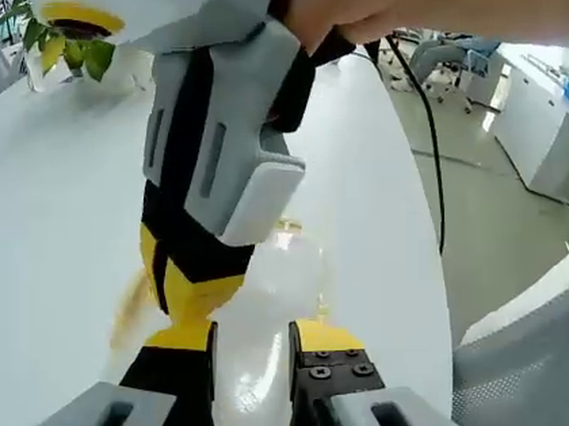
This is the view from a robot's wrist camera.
Query: Estimate how far from the lens pixel [114, 367] is.
1. 36.4 cm
2. 75.8 cm
3. 8.4 cm
4. 17.5 cm
Result: 4
Query: Tell me the distance from the viewpoint to pixel [67, 133].
1. 6.3 cm
2. 20.7 cm
3. 37.7 cm
4. 11.4 cm
Result: 3
Query: Distance from pixel [464, 111] to pixel [271, 268]?
1. 492.4 cm
2. 329.7 cm
3. 735.2 cm
4. 1097.7 cm
Result: 2
Query: Straight-line distance, pixel [237, 203] to pixel [114, 367]?
1. 31.1 cm
2. 20.0 cm
Result: 2
Query: camera to pixel [237, 203] distance pls
1. 5.2 cm
2. 7.9 cm
Result: 2
Query: Could you estimate how far pixel [268, 363] is from the camera?
1. 9.8 cm
2. 20.0 cm
Result: 2
Query: How far away does pixel [464, 111] sit from the point where this was shot?
1. 258.8 cm
2. 469.4 cm
Result: 1
